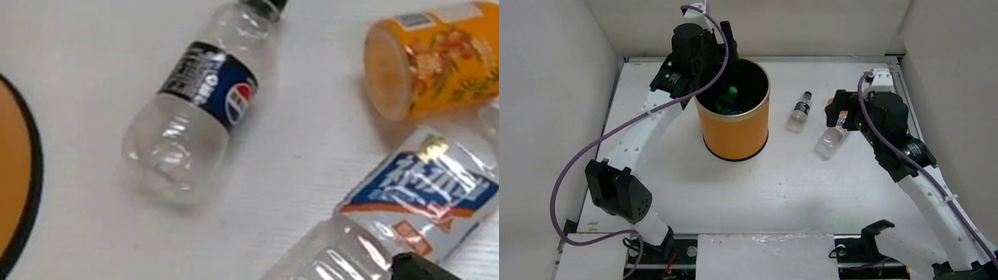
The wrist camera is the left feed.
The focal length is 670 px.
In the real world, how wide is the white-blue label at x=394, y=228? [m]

0.061 metres wide.

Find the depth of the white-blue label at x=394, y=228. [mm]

I'd say 350 millimetres.

